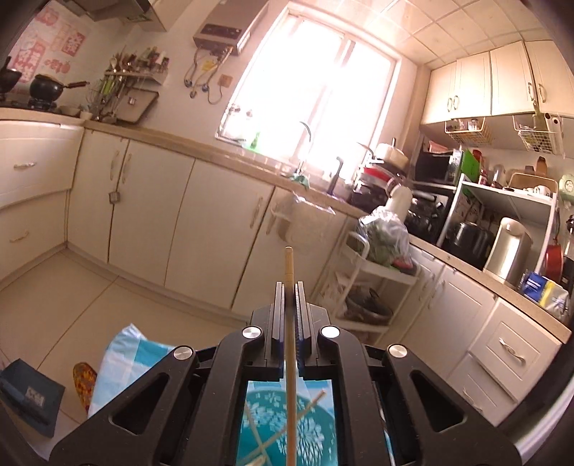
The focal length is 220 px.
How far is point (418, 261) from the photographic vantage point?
926 millimetres

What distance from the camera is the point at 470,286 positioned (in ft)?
1.979

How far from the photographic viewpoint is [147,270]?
38.12 inches

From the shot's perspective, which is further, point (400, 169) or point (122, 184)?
point (400, 169)

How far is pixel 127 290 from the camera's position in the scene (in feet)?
3.015

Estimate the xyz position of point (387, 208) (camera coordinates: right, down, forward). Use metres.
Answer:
(0.579, -0.140, 1.143)

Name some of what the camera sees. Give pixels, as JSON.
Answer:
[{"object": "sunlit kitchen window", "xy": [315, 93]}, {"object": "teal basket", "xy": [314, 436]}]

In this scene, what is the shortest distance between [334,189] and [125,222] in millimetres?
1348

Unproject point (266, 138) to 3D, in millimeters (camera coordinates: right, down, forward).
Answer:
(-126, -651, 1425)

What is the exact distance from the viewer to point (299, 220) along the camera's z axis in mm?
849

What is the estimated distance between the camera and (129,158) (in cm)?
79.6

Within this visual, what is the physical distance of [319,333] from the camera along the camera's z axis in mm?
77

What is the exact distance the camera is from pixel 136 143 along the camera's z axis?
2.571 ft

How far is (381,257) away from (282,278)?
0.474 metres

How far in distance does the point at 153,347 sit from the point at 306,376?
383mm

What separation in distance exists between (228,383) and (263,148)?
5.015 ft

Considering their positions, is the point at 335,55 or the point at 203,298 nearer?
the point at 203,298

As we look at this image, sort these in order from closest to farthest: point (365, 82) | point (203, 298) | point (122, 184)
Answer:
point (122, 184) < point (203, 298) < point (365, 82)
